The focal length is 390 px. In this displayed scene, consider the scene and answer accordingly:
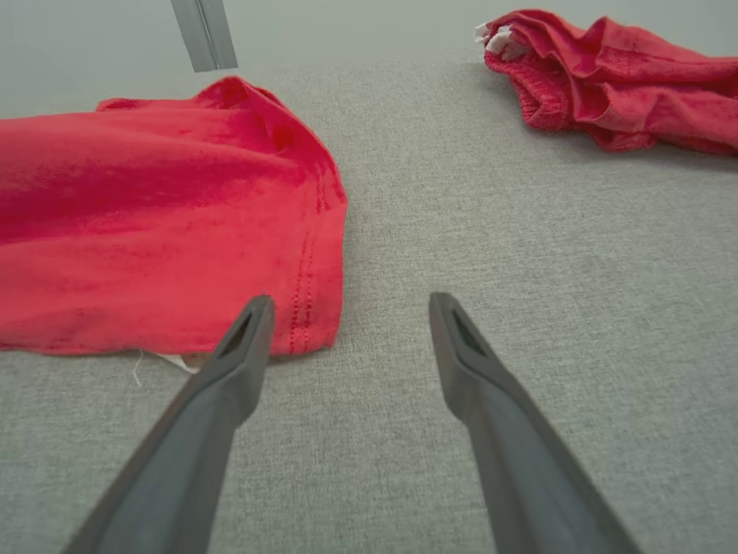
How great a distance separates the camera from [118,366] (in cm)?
14.9

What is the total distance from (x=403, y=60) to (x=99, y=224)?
0.291 metres

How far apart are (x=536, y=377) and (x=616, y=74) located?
166mm

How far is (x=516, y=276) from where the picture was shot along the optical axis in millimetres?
178

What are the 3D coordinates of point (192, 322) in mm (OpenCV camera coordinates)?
(-70, 18, 147)

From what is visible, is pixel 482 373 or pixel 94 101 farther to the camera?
pixel 94 101

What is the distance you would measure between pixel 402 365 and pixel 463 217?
3.45 inches

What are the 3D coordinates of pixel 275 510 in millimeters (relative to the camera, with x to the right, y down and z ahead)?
(-31, 76, 124)

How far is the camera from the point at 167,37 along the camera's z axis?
0.582 metres

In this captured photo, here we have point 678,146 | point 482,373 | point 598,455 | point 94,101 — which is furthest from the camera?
point 94,101

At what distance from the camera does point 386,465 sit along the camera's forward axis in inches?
5.20

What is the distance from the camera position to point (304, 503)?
0.126m

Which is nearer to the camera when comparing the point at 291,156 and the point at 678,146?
the point at 291,156

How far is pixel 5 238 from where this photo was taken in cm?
17.6

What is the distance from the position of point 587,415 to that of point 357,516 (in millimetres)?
88

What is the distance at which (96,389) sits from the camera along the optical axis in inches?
5.65

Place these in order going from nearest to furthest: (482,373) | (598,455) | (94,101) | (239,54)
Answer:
(482,373), (598,455), (94,101), (239,54)

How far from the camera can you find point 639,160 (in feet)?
0.770

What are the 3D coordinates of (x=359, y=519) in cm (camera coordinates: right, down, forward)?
(-0.3, 7.8, 12.4)

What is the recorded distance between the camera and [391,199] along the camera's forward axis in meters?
0.209

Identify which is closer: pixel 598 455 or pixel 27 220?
pixel 598 455

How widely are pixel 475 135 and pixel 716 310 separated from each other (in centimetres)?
15.3

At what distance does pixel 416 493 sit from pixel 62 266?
0.585ft
